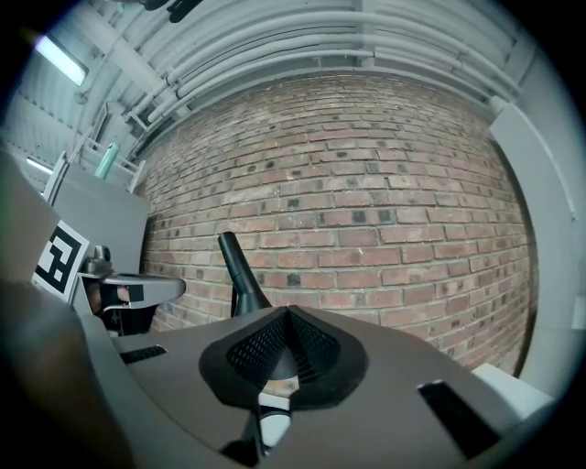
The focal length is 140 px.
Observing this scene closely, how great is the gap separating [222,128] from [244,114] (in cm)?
15.4

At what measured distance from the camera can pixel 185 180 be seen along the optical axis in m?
0.599

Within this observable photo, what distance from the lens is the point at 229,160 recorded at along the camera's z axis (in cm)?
54.8

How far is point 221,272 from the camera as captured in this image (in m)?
0.444

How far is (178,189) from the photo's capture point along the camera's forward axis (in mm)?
602

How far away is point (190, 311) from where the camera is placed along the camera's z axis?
1.443 ft

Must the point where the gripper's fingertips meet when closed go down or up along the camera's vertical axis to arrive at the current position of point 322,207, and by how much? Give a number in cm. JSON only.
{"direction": "up", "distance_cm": 14.8}

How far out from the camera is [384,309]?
0.320 meters

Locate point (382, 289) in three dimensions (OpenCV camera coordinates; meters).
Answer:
(0.249, 0.142, 0.333)

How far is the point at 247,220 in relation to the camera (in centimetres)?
46.2

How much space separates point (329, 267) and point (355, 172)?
1.062 feet

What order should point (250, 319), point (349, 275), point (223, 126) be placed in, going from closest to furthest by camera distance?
point (250, 319), point (349, 275), point (223, 126)

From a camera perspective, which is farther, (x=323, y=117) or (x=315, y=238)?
(x=323, y=117)

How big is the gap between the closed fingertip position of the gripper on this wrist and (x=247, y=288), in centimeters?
17.3

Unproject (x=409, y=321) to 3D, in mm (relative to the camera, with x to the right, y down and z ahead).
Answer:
(337, 237, 293)

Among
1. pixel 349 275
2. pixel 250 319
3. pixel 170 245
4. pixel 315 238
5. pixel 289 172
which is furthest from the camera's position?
pixel 170 245

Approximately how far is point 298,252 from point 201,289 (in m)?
0.388

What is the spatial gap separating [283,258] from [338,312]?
0.720 ft

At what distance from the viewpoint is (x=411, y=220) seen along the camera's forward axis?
348 mm

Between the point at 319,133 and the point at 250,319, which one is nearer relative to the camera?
the point at 250,319

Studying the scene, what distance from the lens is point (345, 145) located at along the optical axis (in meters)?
0.444

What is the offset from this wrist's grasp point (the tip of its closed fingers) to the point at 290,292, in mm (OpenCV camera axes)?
(2, 103, 278)

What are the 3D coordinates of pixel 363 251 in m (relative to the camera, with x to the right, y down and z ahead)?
(0.199, 0.036, 0.365)

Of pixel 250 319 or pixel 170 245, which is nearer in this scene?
pixel 250 319

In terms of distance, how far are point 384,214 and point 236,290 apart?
44.1 centimetres

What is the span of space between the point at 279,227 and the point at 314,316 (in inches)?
13.97

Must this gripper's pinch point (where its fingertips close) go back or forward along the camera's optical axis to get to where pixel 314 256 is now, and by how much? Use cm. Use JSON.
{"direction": "forward", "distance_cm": 28.5}
